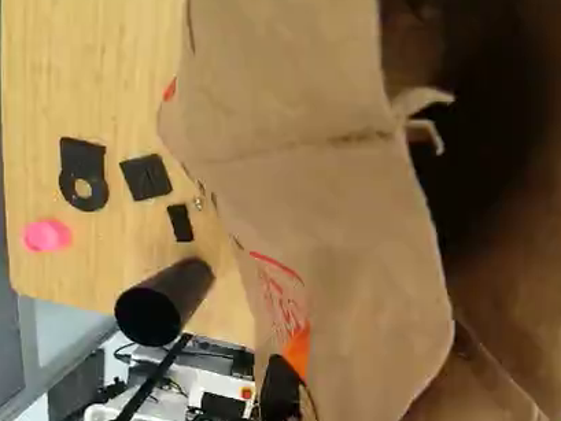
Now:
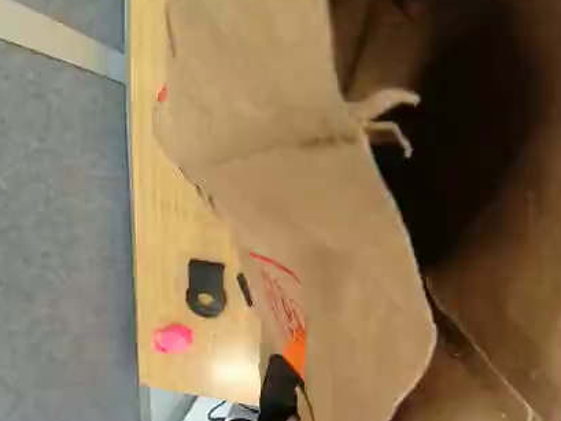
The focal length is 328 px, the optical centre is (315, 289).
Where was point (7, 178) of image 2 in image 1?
out of view
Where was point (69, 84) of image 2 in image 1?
out of view
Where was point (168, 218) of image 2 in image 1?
[38, 83]
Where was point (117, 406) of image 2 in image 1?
out of view
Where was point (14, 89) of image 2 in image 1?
out of view
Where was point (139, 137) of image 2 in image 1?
out of view
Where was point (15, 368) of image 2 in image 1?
out of view
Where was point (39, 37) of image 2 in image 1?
out of view
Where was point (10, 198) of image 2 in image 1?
out of view
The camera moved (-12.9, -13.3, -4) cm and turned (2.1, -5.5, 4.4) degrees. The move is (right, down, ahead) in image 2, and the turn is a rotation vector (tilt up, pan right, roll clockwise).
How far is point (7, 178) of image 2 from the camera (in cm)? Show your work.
In image 1: out of view, so can't triangulate
Depth ≈ 36.5 cm
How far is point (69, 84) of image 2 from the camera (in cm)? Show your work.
In image 1: out of view, so can't triangulate
Depth ≈ 42.4 cm
